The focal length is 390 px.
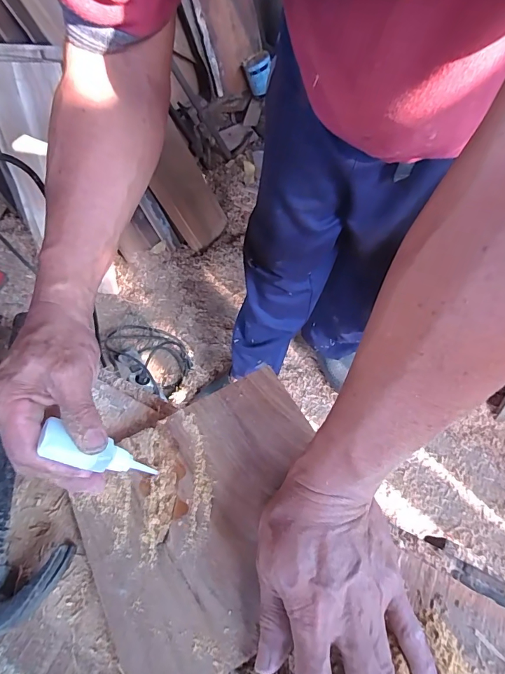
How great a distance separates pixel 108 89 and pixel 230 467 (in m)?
0.32

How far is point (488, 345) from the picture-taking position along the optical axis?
0.16 m

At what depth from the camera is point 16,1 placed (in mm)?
828

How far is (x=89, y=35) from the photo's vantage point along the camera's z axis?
289 millimetres

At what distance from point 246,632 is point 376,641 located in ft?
0.27

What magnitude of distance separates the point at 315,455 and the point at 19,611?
23.4cm

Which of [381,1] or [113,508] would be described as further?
[113,508]

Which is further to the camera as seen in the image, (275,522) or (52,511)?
(52,511)

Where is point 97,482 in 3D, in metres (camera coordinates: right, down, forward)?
(-0.117, 0.110, 0.289)

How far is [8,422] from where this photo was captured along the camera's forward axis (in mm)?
253

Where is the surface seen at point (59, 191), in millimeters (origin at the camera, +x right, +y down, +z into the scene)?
(-151, -113, 305)

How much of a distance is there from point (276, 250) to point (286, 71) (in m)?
0.26

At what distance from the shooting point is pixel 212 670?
247 millimetres

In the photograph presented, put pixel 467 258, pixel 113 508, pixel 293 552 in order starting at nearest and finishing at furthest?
pixel 467 258
pixel 293 552
pixel 113 508

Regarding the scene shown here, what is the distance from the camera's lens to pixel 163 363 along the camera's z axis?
1123mm

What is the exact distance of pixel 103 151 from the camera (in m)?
0.31

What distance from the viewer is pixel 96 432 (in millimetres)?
267

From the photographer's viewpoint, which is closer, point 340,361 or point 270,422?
point 270,422

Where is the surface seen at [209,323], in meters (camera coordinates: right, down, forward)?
(-0.132, -0.040, 1.195)

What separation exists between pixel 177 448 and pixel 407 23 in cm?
32.9

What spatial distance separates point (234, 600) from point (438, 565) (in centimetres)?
16.2

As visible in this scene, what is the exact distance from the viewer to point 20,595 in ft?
0.87

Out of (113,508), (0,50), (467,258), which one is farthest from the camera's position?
(0,50)
